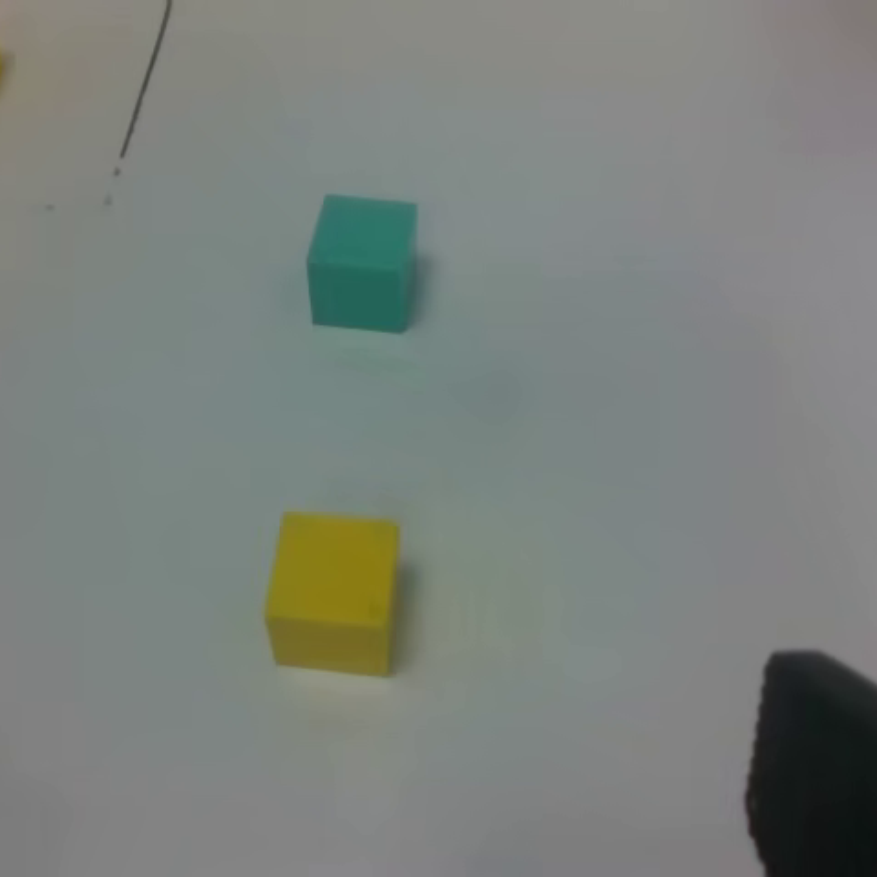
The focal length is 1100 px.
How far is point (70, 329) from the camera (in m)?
0.444
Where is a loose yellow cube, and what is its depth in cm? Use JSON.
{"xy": [331, 589], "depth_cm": 32.0}
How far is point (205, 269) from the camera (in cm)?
46.0
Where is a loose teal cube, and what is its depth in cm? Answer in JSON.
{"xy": [362, 262], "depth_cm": 40.6}
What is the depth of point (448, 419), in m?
0.402
